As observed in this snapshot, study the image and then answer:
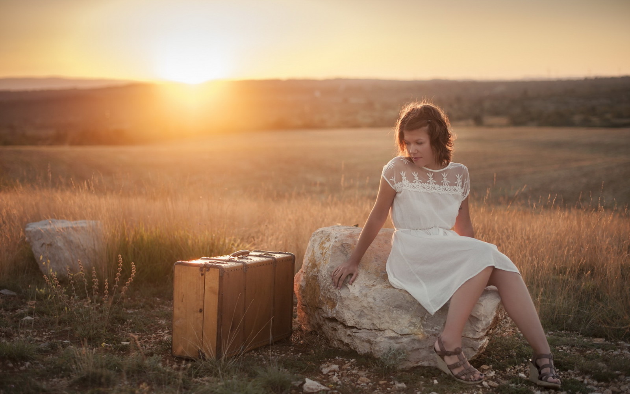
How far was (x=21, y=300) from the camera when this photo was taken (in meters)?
5.04

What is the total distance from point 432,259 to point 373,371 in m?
0.90

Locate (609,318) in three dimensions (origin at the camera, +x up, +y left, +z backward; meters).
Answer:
(-1.17, -2.84, -4.69)

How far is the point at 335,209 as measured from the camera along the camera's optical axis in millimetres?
7969

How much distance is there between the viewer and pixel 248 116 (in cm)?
6062

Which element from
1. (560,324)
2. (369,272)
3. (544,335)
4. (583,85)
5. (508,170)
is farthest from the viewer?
(583,85)

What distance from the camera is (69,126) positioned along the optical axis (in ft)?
151

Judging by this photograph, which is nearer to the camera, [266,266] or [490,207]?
[266,266]

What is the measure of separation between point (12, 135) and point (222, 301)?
4151cm

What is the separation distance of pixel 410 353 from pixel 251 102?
2892 inches

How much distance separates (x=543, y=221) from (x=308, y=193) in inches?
422

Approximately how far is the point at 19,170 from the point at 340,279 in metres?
17.0

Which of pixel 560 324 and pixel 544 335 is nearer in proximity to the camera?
pixel 544 335

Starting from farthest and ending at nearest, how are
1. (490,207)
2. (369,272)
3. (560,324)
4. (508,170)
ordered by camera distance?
(508,170) → (490,207) → (560,324) → (369,272)

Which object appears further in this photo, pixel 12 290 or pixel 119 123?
pixel 119 123

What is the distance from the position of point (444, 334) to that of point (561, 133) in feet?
119

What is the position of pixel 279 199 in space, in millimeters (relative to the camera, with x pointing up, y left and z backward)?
(-53, 872, -11906)

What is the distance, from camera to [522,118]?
47312mm

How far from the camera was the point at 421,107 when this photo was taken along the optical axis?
3504mm

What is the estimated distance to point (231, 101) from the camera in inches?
2928

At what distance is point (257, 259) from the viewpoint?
3826 mm

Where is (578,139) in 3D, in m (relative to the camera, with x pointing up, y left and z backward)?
(3.59, -16.52, -30.52)

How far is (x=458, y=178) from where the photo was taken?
3.71 m
